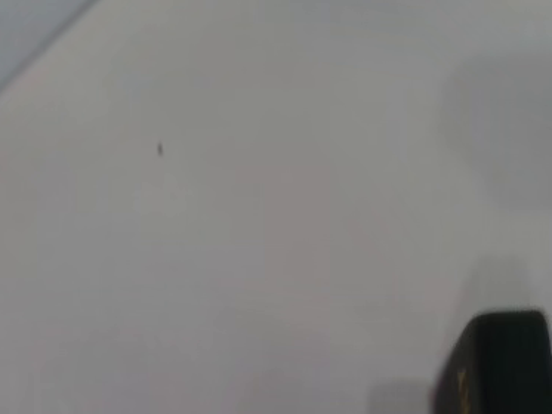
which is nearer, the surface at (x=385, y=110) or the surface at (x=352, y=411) the surface at (x=352, y=411)
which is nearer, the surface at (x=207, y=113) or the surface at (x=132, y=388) the surface at (x=132, y=388)
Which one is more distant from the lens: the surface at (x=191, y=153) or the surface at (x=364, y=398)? the surface at (x=191, y=153)
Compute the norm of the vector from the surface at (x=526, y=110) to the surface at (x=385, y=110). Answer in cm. 4.8 cm
